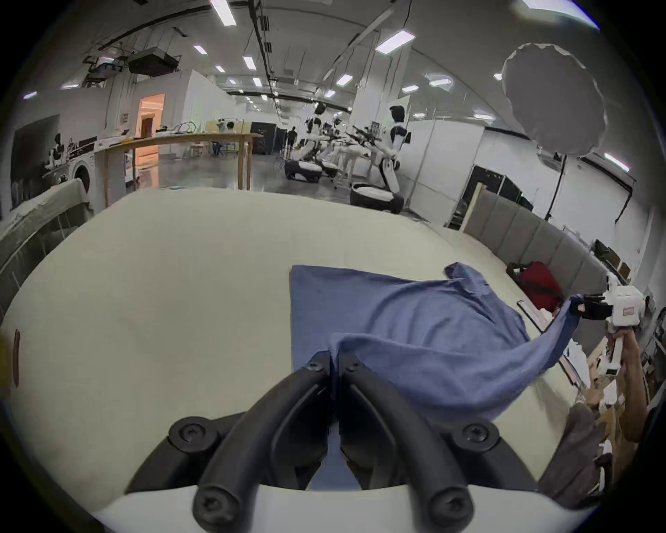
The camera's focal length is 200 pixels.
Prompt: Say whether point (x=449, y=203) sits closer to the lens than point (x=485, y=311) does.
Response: no

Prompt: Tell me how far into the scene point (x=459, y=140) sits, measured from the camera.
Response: 210 centimetres

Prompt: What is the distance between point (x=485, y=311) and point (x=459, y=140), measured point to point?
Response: 298 centimetres

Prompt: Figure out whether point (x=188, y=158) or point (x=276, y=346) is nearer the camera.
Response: point (x=276, y=346)

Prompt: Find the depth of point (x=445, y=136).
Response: 231 centimetres

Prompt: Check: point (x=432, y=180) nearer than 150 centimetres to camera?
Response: no

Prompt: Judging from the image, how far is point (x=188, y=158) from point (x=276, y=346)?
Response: 699 centimetres

